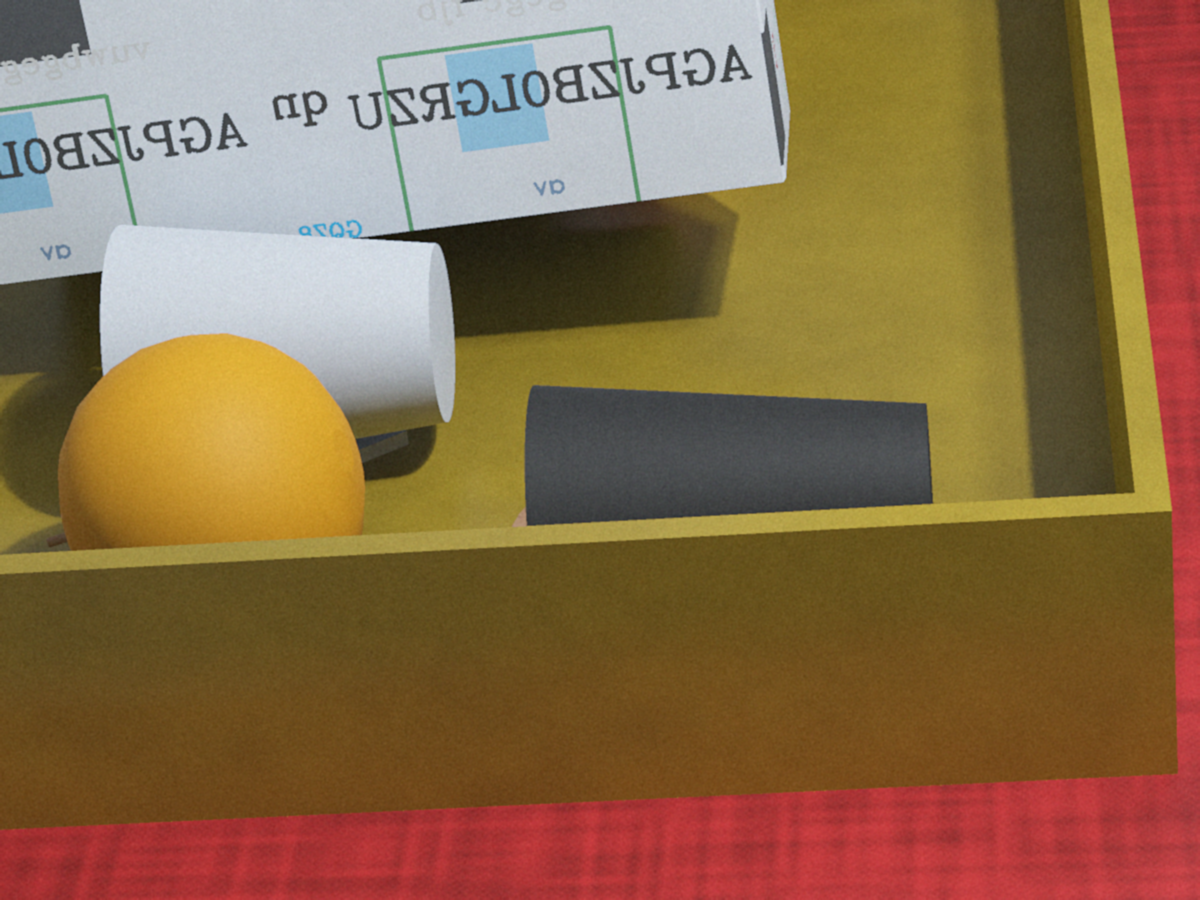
(1) What's the z-distance of the cup at 297,308 from the camera?
A: 202.7 centimeters B: 49.9 centimeters C: 100.6 centimeters D: 24.8 centimeters
Solution: C
(2) What's the distance to the point at 831,267 from the camera position?
A: 172.6 centimeters B: 110.5 centimeters
Solution: B
(3) Of the point at 539,355 and the point at 1146,460, is the latter farther from the camera?
A: No B: Yes
Solution: A
